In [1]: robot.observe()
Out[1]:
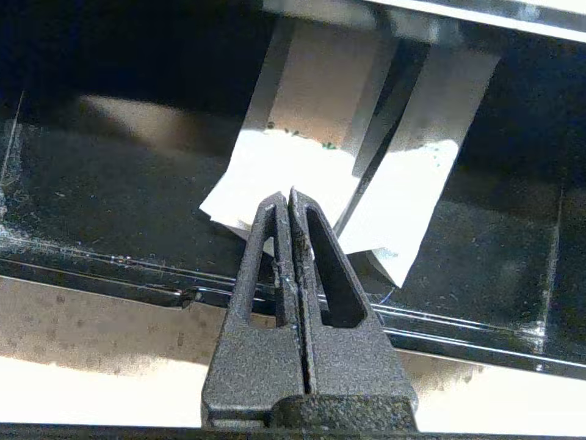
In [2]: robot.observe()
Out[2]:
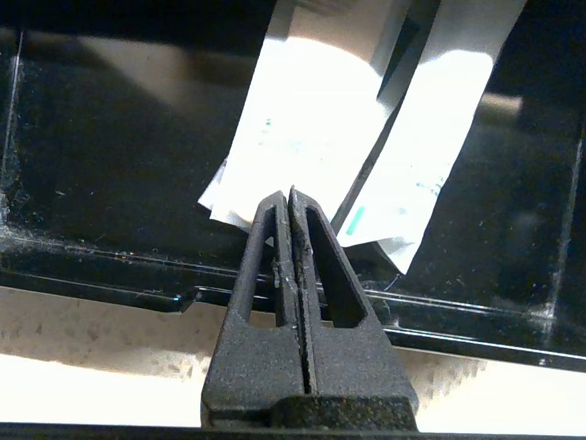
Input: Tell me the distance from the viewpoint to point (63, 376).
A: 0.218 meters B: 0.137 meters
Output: B
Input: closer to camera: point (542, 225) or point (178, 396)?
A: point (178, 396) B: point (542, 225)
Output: A
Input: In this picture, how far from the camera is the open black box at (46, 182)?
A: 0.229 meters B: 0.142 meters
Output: B
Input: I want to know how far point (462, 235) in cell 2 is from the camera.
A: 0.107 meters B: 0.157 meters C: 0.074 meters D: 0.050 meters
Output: B
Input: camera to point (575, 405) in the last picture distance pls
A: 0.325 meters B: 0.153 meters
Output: B
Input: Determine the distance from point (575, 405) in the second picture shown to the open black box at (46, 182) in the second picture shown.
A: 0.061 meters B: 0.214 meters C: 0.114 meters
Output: B
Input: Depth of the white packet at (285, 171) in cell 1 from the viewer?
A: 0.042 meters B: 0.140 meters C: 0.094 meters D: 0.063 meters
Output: B
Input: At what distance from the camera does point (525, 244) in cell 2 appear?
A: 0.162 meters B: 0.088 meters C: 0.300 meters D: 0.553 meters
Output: A
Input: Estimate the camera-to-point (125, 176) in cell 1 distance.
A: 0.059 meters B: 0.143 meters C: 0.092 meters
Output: B
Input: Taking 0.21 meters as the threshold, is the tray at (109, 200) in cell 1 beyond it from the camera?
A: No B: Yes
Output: A
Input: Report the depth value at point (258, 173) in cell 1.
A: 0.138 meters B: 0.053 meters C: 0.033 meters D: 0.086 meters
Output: A
